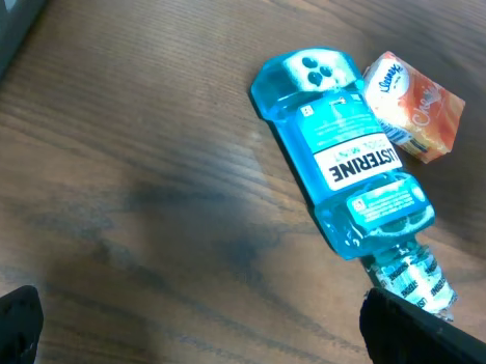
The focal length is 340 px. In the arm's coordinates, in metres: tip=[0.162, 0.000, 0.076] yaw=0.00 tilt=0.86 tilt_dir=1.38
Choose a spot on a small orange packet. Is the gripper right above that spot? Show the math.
Small orange packet: pixel (412, 104)
Where the gripper would land: (157, 313)
Offset right in the picture ≈ 0.169 m
Offset up in the picture ≈ 0.141 m
Picture right, in the arm's axes = (cos(yaw), sin(yaw)) = (cos(0.00), sin(0.00)) = (1.000, 0.000)
Picture up, in the arm's axes = (-sin(yaw), cos(yaw)) = (0.000, 1.000)
Move = offset right · picture right + offset up · picture up = 0.169 · (1.000, 0.000) + 0.141 · (0.000, 1.000) = (0.169, 0.141) m
New position = tip + move = (0.162, 0.000) + (0.169, 0.141) = (0.331, 0.141) m
Length of the move = √(0.169² + 0.141²) = 0.220 m
Lined up (within 0.02 m)? 0.220 ≥ 0.02, so no
